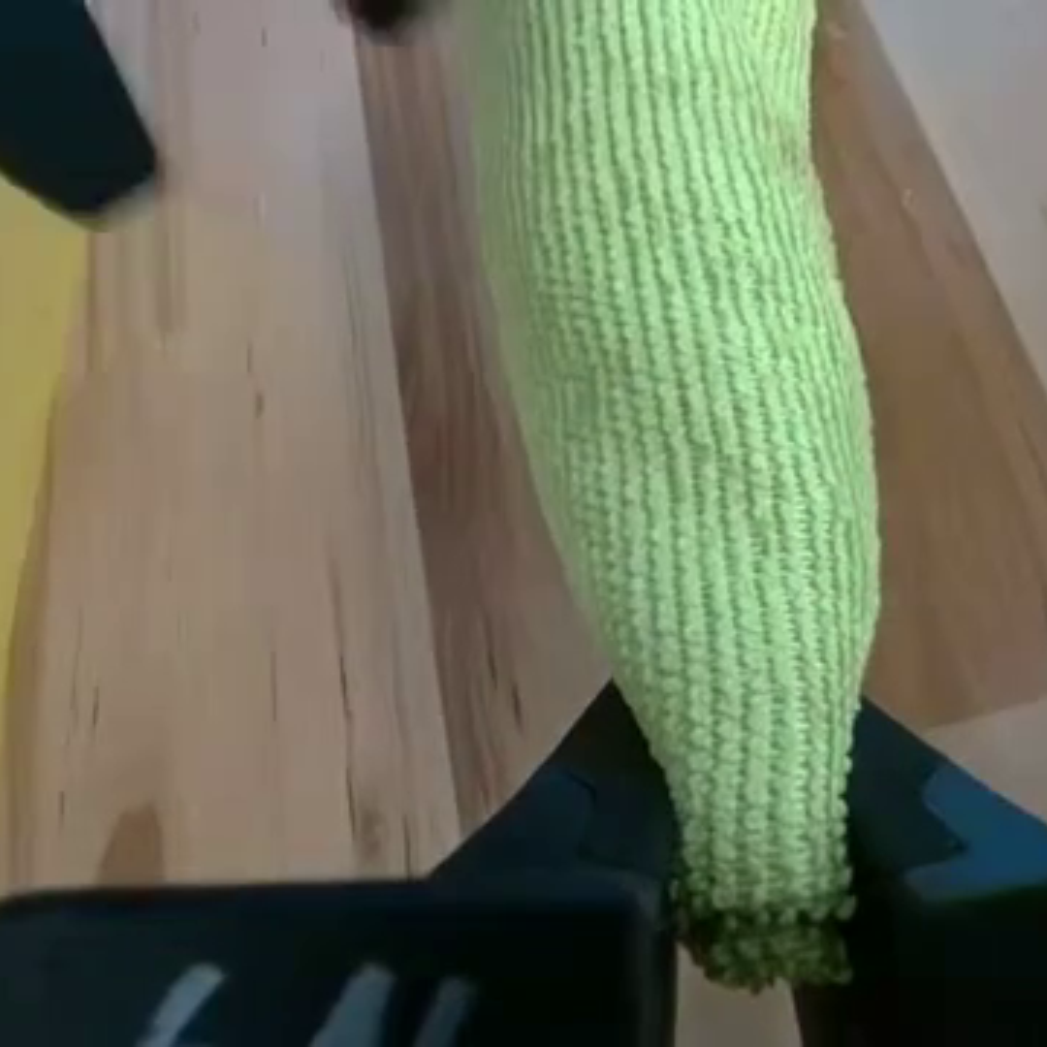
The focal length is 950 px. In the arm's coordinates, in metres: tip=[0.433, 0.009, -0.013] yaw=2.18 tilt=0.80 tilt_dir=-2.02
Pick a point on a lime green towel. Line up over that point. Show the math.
Lime green towel: at (693, 437)
Where the gripper would land: (724, 687)
Offset right in the image ~ 0.013 m, after correcting for the viewing angle (in raw pixels, the point is left of the landing spot)
Offset up in the image ~ 0.014 m
Image right, in the arm's axes = (cos(yaw), sin(yaw)) = (cos(2.18), sin(2.18)) = (-0.572, 0.820)
Image up, in the arm's axes = (-sin(yaw), cos(yaw)) = (-0.820, -0.572)
Move = offset right * image right + offset up * image up = 0.013 * (-0.572, 0.820) + 0.014 * (-0.820, -0.572) = (-0.019, 0.003) m
Goal = tip + move = (0.433, 0.009) + (-0.019, 0.003) = (0.414, 0.012) m
Distance to move = sqrt((-0.019)**2 + 0.003**2) = 0.019 m
Already lined up (within 0.02 m)? 0.019 < 0.02, so yes
